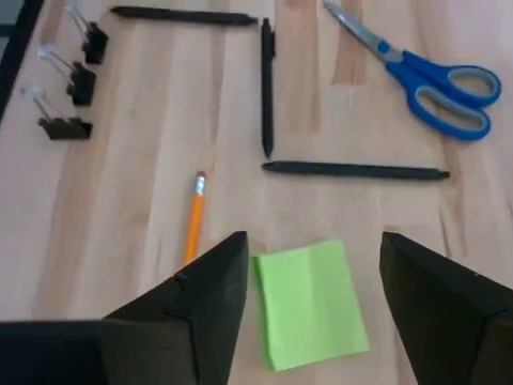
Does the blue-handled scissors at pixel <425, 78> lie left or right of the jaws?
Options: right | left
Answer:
right
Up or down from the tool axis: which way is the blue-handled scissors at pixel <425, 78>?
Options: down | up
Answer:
up
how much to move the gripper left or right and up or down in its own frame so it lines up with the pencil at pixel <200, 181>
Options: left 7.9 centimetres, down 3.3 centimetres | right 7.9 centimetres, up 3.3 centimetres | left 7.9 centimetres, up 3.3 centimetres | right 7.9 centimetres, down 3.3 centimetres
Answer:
left 7.9 centimetres, down 3.3 centimetres
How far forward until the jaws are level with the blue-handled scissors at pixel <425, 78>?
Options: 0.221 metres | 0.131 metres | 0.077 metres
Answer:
0.221 metres
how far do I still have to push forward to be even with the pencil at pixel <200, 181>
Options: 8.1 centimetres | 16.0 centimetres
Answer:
16.0 centimetres
